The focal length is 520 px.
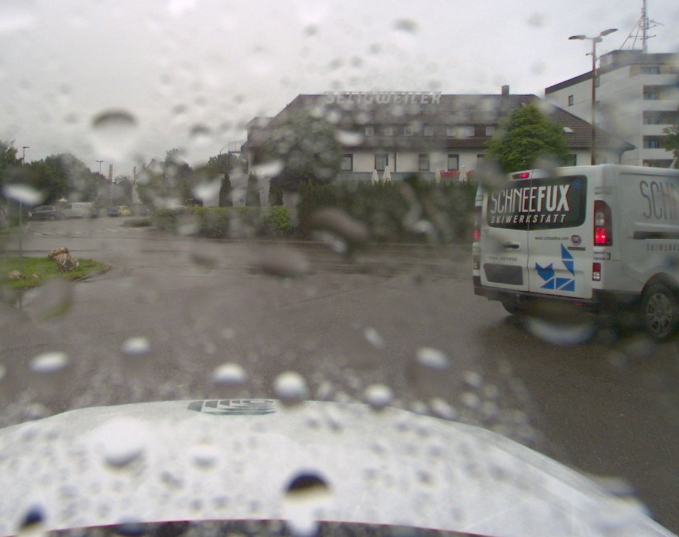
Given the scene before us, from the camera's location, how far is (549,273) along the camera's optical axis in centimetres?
682

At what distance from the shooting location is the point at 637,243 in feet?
21.6

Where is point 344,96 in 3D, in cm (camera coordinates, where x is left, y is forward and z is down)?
(-30, 5034, -1633)

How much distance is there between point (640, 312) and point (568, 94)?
83562 millimetres

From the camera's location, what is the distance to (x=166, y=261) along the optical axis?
1540 centimetres

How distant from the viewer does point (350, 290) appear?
10.1 metres

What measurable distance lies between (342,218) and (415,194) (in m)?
3.62

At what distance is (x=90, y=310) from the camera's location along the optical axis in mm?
7181

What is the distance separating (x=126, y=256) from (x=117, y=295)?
9.05 m

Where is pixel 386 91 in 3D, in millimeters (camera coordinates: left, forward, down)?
(-4257, 51036, -16793)

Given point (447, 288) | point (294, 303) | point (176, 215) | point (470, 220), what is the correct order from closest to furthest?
point (470, 220), point (294, 303), point (447, 288), point (176, 215)

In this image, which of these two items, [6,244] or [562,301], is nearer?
[562,301]

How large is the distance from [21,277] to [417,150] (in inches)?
1674

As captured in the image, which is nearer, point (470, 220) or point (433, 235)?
point (470, 220)

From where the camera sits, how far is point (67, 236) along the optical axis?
2798 cm

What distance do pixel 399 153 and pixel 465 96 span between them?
11.1 metres

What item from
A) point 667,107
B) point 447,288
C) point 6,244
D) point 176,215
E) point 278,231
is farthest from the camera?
point 667,107

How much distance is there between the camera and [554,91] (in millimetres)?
84009

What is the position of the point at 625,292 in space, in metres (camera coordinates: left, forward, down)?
(-2.93, 6.49, 0.19)

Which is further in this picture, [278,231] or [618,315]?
[278,231]

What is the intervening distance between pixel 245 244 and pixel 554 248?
59.9ft

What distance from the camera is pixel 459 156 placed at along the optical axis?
4965 centimetres

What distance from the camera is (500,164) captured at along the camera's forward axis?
27.5m
